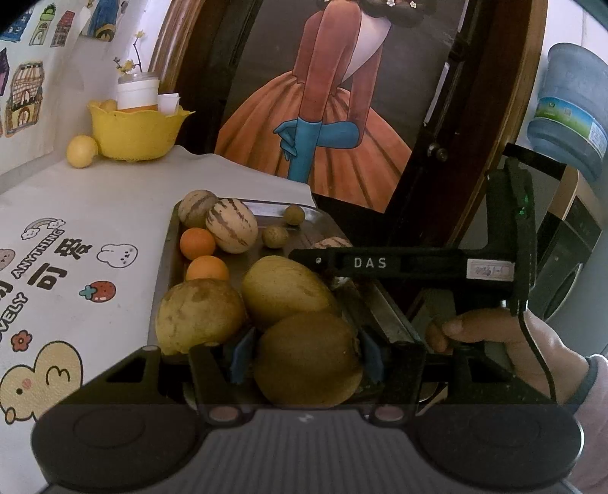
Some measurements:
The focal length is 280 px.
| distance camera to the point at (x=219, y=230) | 24.7 cm |
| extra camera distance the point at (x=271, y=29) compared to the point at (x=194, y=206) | 31.3 cm |
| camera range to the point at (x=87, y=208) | 25.5 cm |
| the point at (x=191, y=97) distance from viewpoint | 62.3 cm |
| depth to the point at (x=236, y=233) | 24.9 cm |
